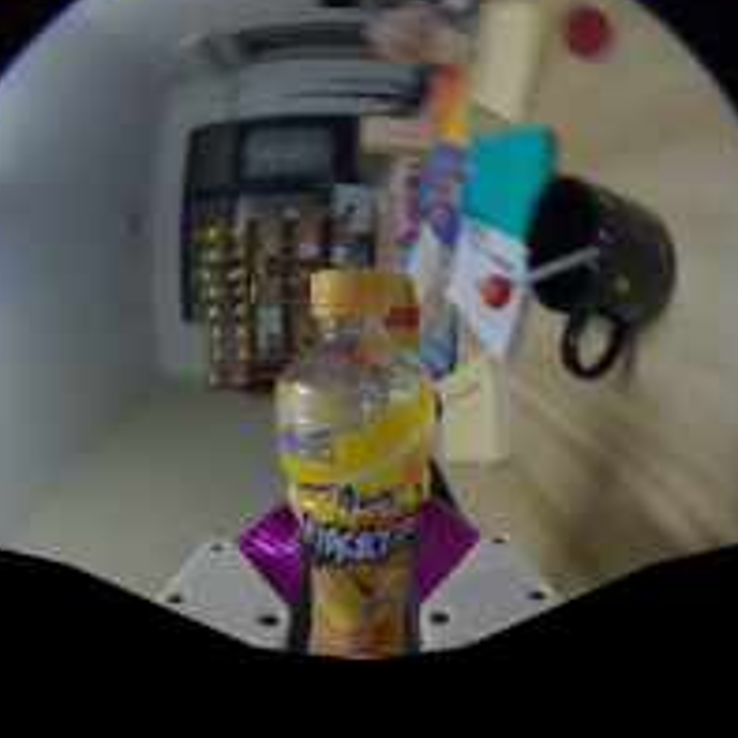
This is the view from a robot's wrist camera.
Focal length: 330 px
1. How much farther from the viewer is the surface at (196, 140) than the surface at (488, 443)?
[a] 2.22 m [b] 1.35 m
[a] 2.22 m
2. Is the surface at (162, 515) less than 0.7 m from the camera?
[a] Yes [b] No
[b] No
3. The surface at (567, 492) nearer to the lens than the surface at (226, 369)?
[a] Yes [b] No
[a] Yes
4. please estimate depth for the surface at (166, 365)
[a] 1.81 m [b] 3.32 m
[b] 3.32 m
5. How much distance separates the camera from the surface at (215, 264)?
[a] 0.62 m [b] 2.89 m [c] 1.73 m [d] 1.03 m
[b] 2.89 m
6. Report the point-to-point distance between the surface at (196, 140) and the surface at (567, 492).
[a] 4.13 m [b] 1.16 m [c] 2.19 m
[a] 4.13 m
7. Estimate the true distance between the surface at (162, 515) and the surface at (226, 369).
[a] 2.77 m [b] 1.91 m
[b] 1.91 m
